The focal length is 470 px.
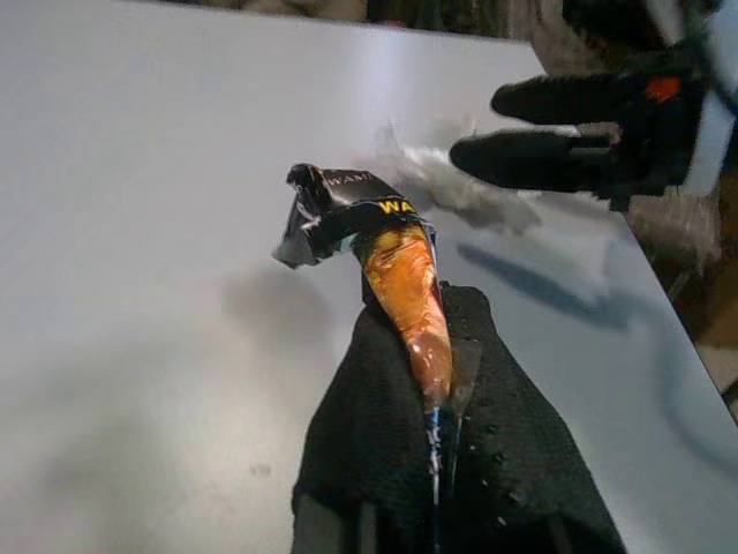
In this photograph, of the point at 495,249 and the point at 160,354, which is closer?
the point at 160,354

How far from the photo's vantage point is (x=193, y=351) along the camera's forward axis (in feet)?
0.624

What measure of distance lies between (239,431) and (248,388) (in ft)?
0.058

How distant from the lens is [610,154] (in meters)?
0.203

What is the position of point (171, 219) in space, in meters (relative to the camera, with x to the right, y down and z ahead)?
(-0.106, -0.031, 0.245)

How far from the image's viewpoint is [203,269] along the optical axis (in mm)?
222

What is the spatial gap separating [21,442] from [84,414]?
0.063 feet

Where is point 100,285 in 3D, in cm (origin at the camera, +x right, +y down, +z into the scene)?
(-12.2, 0.3, 20.8)

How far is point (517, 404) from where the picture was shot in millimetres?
64

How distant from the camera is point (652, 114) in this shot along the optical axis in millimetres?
191

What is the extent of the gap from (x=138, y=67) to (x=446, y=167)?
269mm

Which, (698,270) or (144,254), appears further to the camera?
(698,270)

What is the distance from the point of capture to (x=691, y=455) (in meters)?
0.181

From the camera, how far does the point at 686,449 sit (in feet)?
0.598

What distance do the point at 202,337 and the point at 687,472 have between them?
196 mm

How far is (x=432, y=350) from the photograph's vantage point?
67 millimetres

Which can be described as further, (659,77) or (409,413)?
(659,77)

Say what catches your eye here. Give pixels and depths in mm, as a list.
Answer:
- orange-and-black snack wrapper (398,278): 74 mm
